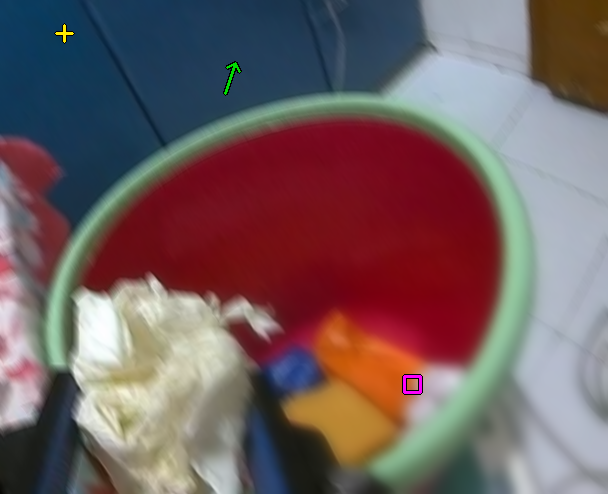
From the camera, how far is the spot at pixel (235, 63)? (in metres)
0.81 m
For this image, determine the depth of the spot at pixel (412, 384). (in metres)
0.39 m
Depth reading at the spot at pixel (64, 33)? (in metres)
0.58 m
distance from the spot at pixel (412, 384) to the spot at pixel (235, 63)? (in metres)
0.62 m
